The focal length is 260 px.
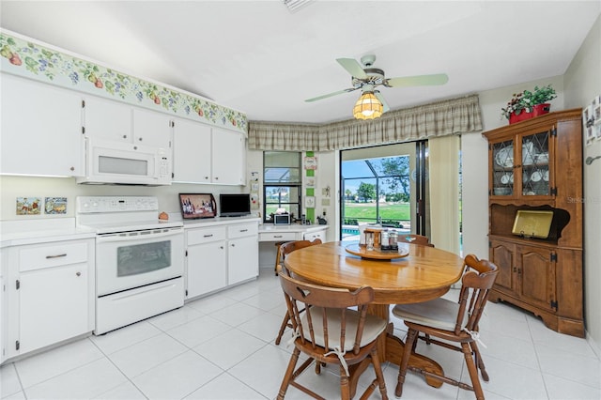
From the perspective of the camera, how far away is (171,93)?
307 cm

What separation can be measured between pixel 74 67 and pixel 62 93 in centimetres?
27

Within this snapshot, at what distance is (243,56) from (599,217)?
3.29 metres

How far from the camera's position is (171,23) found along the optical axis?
2.08 metres

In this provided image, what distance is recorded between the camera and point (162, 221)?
3.01 meters

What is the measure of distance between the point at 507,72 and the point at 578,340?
8.47 feet

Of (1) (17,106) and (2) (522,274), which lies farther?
(2) (522,274)

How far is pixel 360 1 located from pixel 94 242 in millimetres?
2843

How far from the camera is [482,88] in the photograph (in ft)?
10.2

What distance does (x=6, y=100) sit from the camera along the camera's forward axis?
204 centimetres

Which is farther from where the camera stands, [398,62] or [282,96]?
[282,96]

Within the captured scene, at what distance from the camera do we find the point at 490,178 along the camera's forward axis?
9.91ft

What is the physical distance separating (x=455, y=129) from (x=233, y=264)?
3359 mm

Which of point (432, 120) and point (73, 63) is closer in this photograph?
point (73, 63)

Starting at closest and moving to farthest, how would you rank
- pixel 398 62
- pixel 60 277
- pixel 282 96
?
pixel 60 277, pixel 398 62, pixel 282 96

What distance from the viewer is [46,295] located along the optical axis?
2016mm

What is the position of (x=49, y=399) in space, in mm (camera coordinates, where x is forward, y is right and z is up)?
(1580, -1525, -1211)

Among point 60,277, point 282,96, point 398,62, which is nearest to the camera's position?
point 60,277

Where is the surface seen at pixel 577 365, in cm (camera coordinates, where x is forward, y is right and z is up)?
(187, 199, -119)

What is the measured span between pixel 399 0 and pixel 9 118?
3069mm

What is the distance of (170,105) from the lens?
307 cm

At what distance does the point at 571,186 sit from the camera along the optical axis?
7.57 ft

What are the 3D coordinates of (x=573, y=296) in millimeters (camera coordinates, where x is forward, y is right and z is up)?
(2291, 2401, -847)
